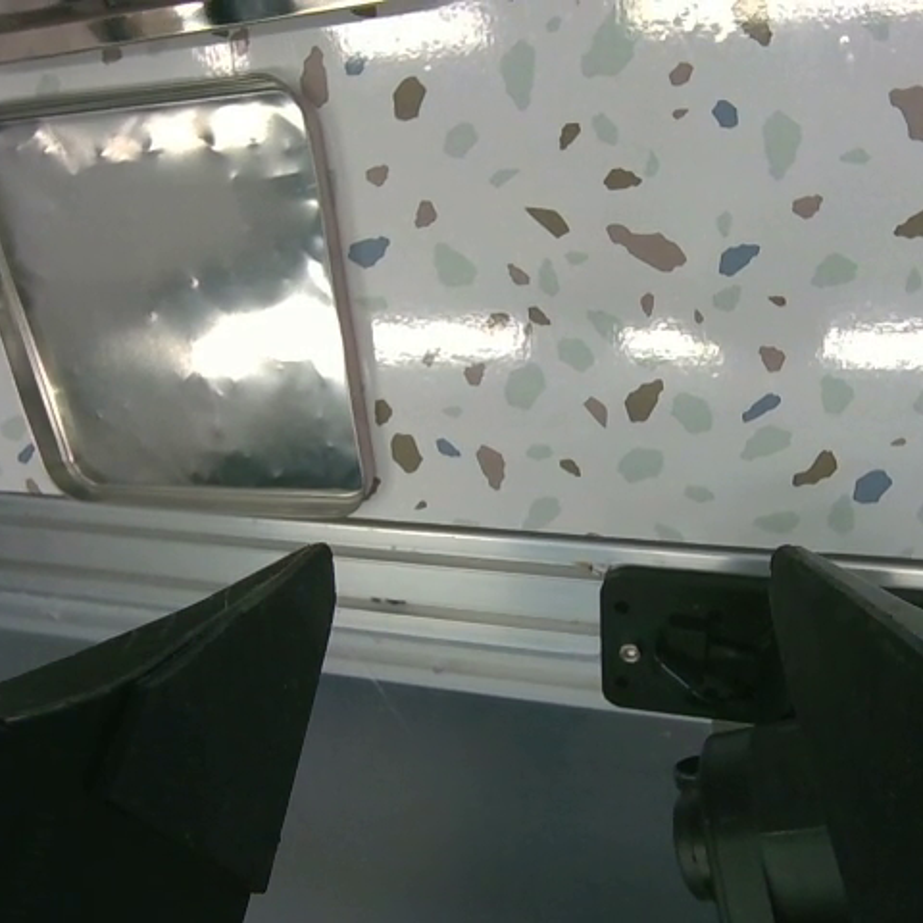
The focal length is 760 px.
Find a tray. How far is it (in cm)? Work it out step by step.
Location: (150, 225)
Edges: (123, 90), (188, 504)
Size in pixels = √((188 − 123)² + (504 − 90)²) = 419 px
Physical size ≈ 19.0 cm
Depth = focal length × physical size ÷ size in pixels = 760 × 19.0 ÷ 419 = 34.5 cm
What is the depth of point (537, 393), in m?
0.32
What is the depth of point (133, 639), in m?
0.10
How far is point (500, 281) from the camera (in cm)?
30.2
